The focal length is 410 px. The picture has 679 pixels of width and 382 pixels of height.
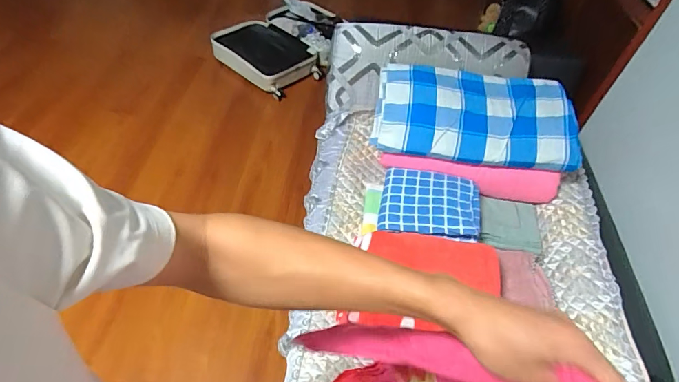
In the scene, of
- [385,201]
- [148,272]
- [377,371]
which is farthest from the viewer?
[385,201]

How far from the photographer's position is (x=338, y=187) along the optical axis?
1334mm

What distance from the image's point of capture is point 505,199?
124.3 cm

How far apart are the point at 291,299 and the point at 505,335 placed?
169 mm

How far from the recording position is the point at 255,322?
138.3 centimetres

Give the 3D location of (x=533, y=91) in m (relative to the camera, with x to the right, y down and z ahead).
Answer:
(0.606, -0.312, 1.272)

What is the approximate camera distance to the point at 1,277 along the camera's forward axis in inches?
8.11

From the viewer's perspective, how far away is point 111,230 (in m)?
0.250

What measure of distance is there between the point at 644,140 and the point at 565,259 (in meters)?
0.679

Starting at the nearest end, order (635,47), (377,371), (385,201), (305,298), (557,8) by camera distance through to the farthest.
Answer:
(305,298) → (377,371) → (385,201) → (635,47) → (557,8)

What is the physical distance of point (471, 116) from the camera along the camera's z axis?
122.2 centimetres

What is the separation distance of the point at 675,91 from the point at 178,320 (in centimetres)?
178.6

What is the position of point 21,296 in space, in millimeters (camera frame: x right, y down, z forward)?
(-169, 56, 214)

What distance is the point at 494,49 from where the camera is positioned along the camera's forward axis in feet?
4.642

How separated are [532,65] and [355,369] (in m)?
1.220

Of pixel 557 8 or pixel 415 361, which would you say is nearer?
pixel 415 361

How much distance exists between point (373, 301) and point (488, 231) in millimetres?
928

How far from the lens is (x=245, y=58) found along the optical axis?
207.8 centimetres

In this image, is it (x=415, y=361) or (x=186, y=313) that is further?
(x=186, y=313)

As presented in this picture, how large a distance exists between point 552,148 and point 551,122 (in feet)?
0.283

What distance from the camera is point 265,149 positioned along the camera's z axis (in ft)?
6.654

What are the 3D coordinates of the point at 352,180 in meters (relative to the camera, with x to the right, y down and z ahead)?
(0.044, -0.034, 1.350)
